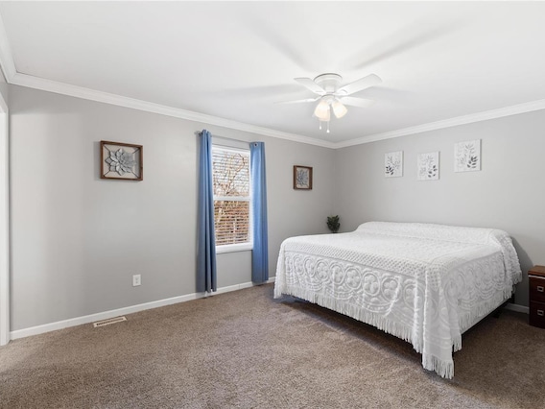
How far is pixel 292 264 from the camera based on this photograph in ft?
11.6

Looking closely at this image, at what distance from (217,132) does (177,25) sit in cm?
211

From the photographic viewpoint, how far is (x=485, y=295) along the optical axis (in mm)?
2618

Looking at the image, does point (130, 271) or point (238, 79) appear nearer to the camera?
point (238, 79)

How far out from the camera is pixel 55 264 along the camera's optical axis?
2.92m

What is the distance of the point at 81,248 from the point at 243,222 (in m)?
2.01

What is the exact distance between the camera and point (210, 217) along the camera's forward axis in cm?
383

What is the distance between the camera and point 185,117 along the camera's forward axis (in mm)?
3731

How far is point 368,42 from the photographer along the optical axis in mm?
2061

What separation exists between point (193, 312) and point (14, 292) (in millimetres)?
1607

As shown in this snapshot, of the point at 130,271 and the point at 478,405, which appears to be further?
the point at 130,271

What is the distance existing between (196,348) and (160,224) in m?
1.57

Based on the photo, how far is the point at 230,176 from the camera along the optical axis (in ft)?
14.0

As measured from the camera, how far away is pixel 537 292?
9.22ft

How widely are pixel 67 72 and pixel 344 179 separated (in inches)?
161

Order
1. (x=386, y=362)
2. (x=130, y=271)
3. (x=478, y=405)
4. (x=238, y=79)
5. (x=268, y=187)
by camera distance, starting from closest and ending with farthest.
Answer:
(x=478, y=405) < (x=386, y=362) < (x=238, y=79) < (x=130, y=271) < (x=268, y=187)

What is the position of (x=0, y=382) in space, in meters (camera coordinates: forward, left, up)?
(2.08, 1.85, -1.21)

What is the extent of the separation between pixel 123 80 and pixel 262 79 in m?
1.30

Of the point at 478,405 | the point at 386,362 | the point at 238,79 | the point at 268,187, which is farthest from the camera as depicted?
the point at 268,187

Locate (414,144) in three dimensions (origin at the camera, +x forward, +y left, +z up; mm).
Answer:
(4253, -2067, 868)

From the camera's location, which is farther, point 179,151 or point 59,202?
point 179,151

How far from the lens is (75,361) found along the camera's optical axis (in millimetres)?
2339

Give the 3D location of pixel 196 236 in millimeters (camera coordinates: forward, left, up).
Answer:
(3821, 969, -410)
